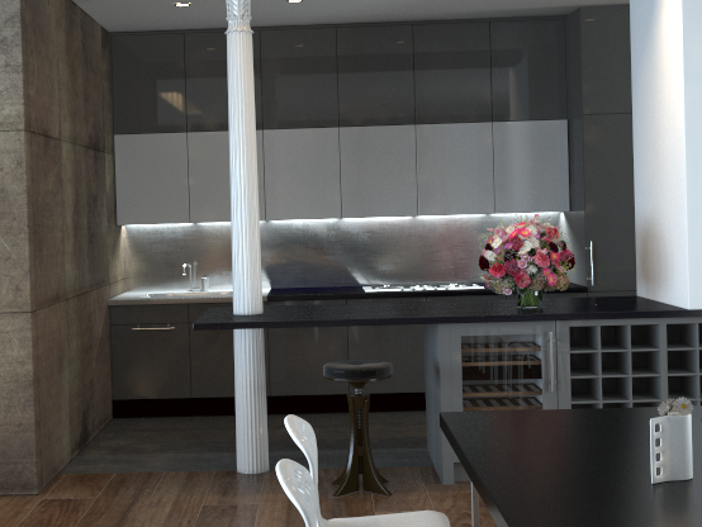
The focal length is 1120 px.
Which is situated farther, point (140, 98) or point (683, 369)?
point (140, 98)

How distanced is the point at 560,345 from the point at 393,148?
118 inches

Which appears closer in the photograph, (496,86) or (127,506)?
(127,506)

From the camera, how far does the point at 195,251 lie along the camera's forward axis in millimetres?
9200

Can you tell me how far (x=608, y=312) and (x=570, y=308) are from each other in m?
0.30

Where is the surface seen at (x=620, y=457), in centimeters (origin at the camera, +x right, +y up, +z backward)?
(84, -61, -362)

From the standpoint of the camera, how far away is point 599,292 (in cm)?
854

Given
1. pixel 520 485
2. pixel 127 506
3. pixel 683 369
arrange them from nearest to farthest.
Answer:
1. pixel 520 485
2. pixel 127 506
3. pixel 683 369

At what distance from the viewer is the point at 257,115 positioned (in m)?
8.79

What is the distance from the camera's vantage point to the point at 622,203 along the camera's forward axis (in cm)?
850

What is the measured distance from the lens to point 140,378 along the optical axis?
27.7 ft

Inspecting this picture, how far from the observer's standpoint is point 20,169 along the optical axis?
6.10 metres

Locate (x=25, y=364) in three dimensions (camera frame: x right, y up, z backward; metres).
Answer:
(-1.80, -0.56, -6.15)

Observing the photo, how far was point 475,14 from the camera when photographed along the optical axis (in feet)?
28.3

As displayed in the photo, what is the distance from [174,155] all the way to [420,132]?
76.5 inches

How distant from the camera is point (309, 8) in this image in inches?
317

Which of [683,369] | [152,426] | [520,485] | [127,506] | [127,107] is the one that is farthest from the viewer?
[127,107]

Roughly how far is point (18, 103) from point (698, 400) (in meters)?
4.08

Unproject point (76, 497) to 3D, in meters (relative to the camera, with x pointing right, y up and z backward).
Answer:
(-1.51, -1.29, -6.14)

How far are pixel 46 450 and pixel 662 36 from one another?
4.26 metres

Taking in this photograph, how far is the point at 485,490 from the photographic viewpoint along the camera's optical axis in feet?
10.7

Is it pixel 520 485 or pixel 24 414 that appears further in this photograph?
pixel 24 414

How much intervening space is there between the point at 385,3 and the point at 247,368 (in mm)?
2956
